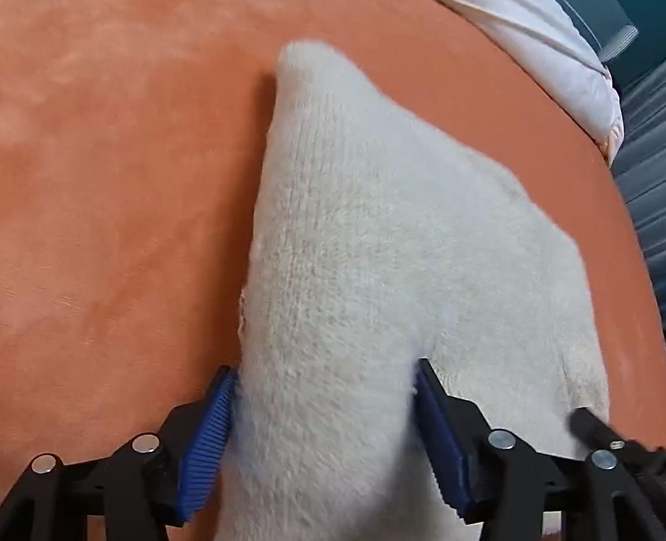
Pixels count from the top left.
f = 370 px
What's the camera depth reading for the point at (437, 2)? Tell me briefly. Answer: Maybe 25.4 in.
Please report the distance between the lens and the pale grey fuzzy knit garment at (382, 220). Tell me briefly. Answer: About 6.0 in from the camera.
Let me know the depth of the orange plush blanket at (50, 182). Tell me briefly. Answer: Depth: 4.8 in.
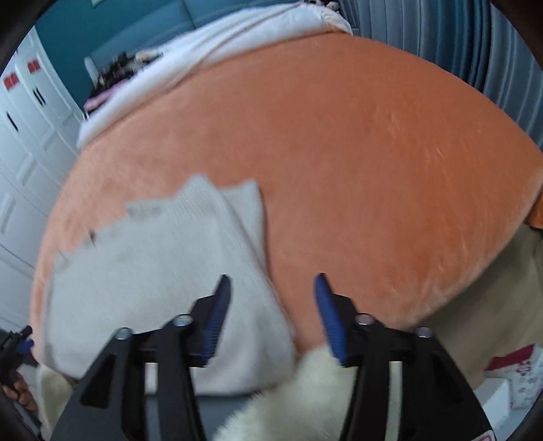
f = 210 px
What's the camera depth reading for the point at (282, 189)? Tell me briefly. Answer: Maybe 10.6 in.
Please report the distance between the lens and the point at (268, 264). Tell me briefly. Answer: About 8.7 in from the camera.
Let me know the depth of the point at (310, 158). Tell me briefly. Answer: Depth: 11.4 in.
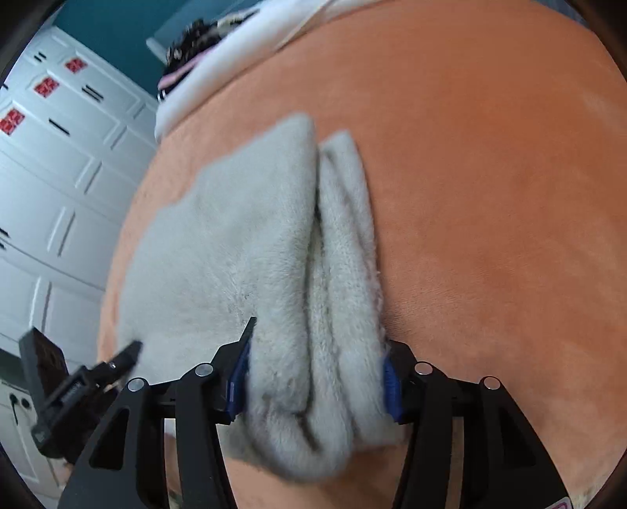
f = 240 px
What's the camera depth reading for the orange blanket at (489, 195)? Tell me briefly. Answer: Maybe 4.8 in.
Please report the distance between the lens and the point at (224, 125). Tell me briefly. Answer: About 16.2 in from the camera.
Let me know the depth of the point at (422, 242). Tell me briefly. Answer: Depth: 5.3 in.
